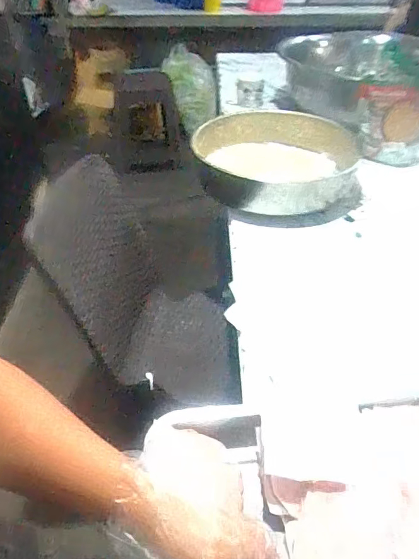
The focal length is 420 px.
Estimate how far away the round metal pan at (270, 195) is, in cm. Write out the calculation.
Edges: (193, 157), (360, 157)
Physical span ≈ 38.8 cm
Span in the image = 360 − 193 = 167 px
Depth = focal length × physical span / span in the image = 420 × 38.8 / 167 = 97.6 cm
